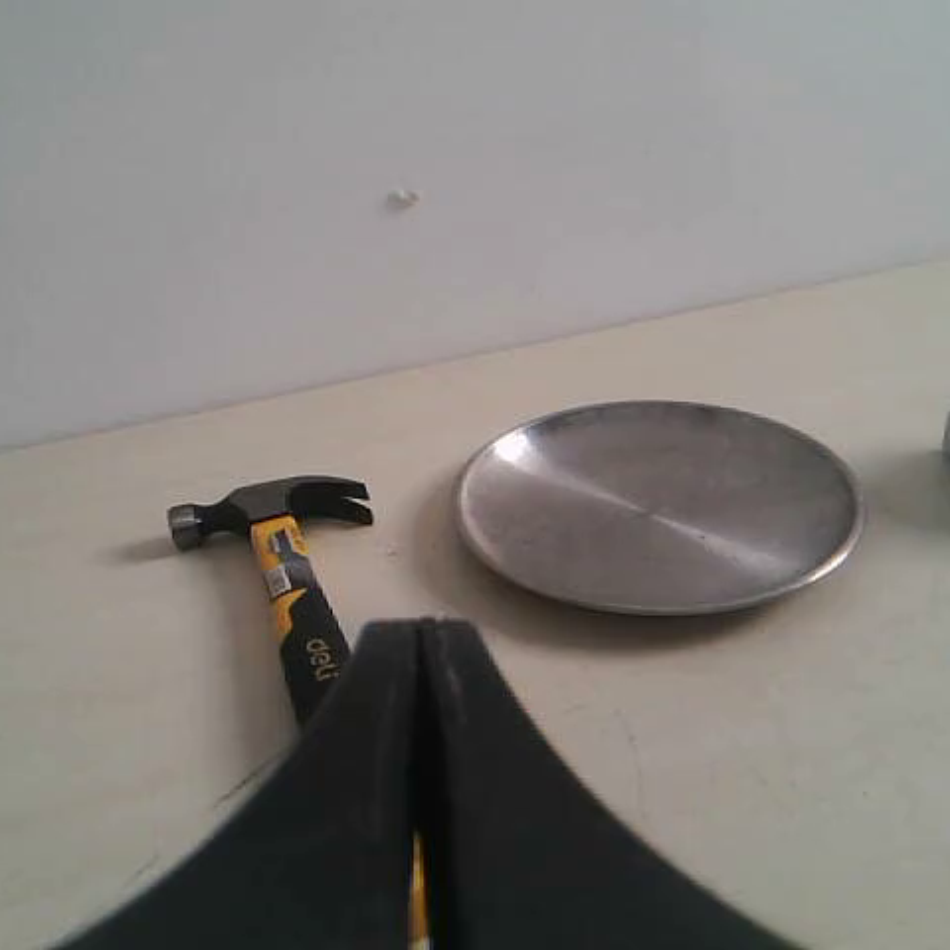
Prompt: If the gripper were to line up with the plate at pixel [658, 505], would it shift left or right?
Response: right

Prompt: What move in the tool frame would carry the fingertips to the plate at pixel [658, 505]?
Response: right by 12.5 cm, down by 14.4 cm and forward by 36.4 cm

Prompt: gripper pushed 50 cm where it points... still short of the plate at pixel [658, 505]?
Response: no

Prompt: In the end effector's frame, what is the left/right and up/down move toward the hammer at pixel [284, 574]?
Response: left by 6.4 cm and down by 15.3 cm

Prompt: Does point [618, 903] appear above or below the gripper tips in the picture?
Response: below

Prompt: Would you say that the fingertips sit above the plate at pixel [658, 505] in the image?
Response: no

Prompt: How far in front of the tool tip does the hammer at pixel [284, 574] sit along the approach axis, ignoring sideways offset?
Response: 30.6 cm

